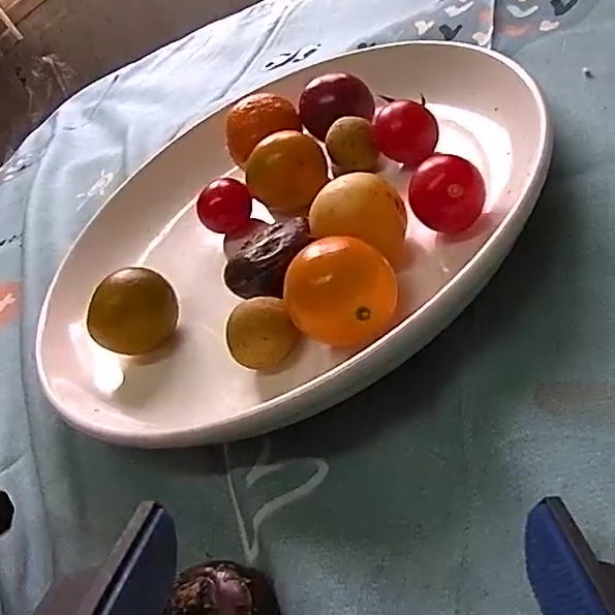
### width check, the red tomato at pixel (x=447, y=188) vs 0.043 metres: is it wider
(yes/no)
No.

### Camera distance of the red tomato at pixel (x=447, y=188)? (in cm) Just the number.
22.5

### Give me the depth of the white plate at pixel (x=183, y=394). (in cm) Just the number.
25.1

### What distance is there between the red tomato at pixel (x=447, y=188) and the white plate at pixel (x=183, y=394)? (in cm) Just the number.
13.1

